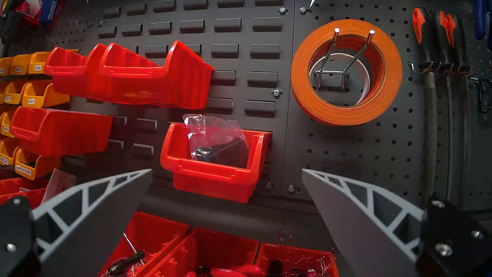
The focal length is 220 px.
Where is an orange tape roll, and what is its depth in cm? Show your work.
Pixel: (383, 57)
Opposite edges: (291, 72), (402, 72)
Apparent span = 402 - 291 = 111 px
Physical span ≈ 11.7 cm
Depth = focal length × physical span / apparent span = 220 × 11.7 / 111 = 23.2 cm
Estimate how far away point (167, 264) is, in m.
0.244
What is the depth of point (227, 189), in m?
0.220
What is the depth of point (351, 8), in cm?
35.1
